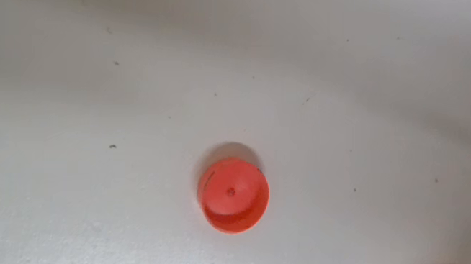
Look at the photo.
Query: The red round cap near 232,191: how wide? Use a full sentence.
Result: A grasp on the red round cap near 232,191 requires a jaw opening of about 0.026 m.
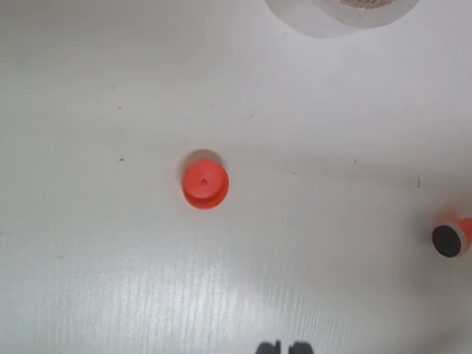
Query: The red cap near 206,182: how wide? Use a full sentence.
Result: A grasp on the red cap near 206,182 requires a jaw opening of about 0.026 m.
